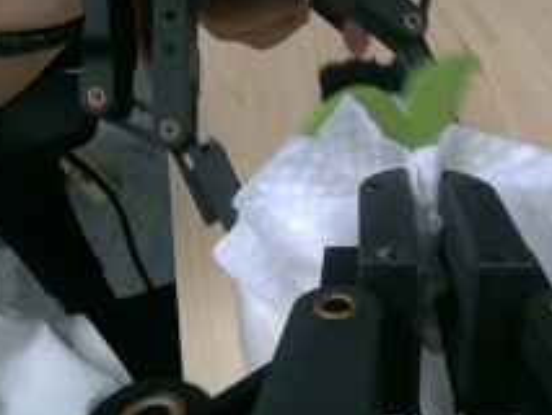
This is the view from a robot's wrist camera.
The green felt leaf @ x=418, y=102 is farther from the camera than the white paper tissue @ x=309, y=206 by 39 millimeters.
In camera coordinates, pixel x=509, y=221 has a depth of 82 millimeters.
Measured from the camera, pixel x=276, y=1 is 211 millimeters away.
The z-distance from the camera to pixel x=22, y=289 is 1331 millimeters.
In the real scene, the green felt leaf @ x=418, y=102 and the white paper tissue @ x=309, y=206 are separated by 60 millimeters, point to point.
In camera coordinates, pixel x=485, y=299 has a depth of 72 millimeters.
